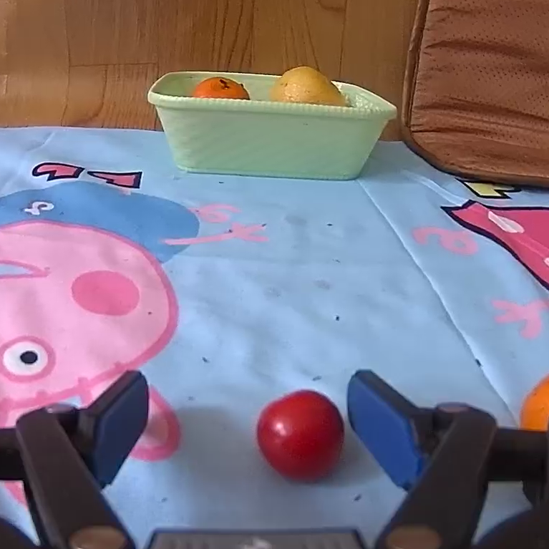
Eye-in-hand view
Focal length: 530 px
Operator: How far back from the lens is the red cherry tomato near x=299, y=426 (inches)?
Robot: about 5.5 in
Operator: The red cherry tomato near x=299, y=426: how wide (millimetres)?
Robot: about 24 mm
